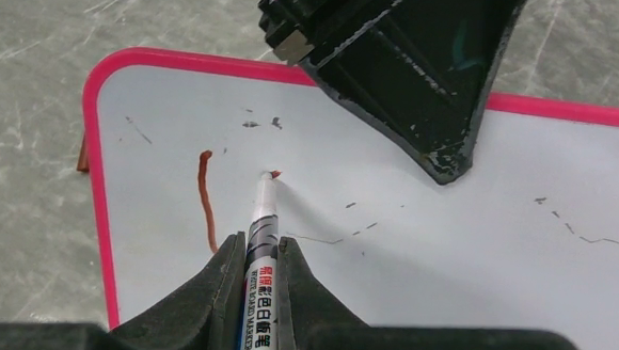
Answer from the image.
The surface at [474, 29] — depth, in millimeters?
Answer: 139 millimeters
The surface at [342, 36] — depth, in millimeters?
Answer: 130 millimeters
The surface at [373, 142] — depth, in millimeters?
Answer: 182 millimeters
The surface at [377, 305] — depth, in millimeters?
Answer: 218 millimeters
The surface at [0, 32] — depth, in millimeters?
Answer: 418 millimeters
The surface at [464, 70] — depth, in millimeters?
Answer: 148 millimeters
